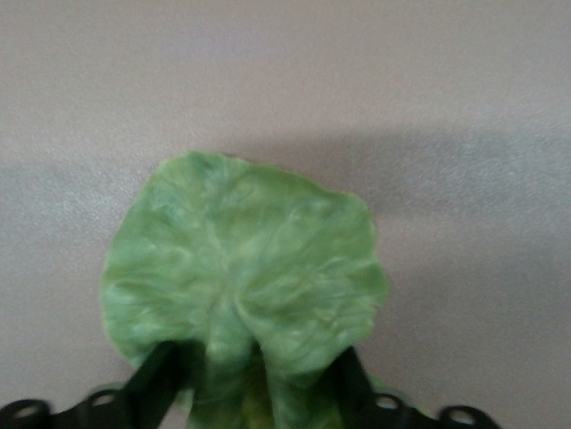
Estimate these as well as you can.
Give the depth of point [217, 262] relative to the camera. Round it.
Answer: The camera is 12 cm from point [217, 262].
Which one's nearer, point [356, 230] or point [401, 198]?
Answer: Closer: point [356, 230]
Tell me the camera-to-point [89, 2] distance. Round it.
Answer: Its depth is about 14 cm.
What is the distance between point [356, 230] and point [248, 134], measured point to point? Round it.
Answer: I'd say 5 cm.
